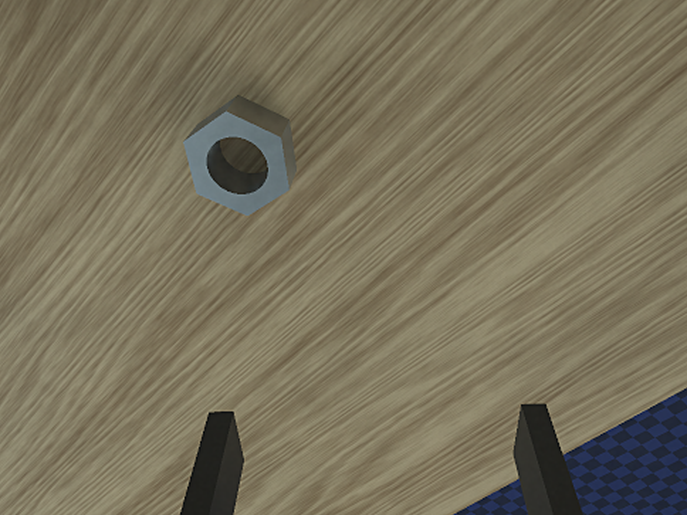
### From this vantage point, how far off is the point at (37,61)? Report lengths in inches.
6.5 inches

### What's the depth to the point at (374,275)? Report lengths in inches.
7.6 inches

### Tell which is farther away: the point at (664,301) or the point at (310,61).
the point at (664,301)

### How far is the nut located at (226,176) from me, looking through this camera? Report lengths in inches.
6.7 inches

### Distance, the point at (486,351) to the nut located at (226,176)? Report lengths in inches.
4.1 inches

### Which is nearer to us in this shot, the point at (457,51) or the point at (486,351)?
the point at (457,51)

### Depth of the point at (520,325) from the viewer? Report lengths in inches.
7.8 inches

